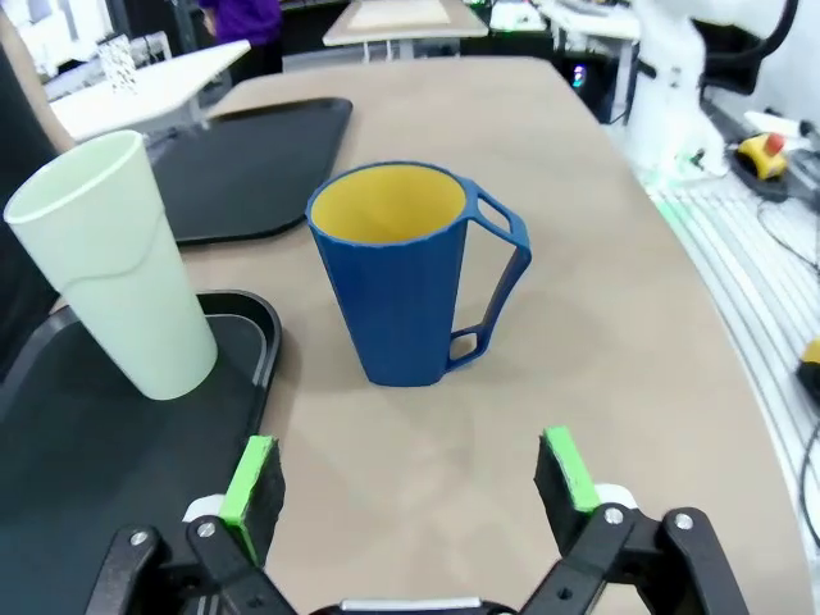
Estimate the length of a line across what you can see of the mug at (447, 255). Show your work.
True size ≈ 10.1 cm
Opposite edges: (336, 297), (526, 226)
Apparent size = √((526 − 336)² + (297 − 226)²) = 203 px
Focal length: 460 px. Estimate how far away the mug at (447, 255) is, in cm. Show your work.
Distance = focal length × true size ÷ apparent size = 460 × 10.1 ÷ 203 = 22.9 cm
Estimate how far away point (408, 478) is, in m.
0.24
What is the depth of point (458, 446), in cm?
25.2
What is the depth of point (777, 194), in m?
0.65
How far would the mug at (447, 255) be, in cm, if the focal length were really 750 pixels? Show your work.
Distance = focal length × true size ÷ apparent size = 750 × 10.1 ÷ 203 = 37.3 cm
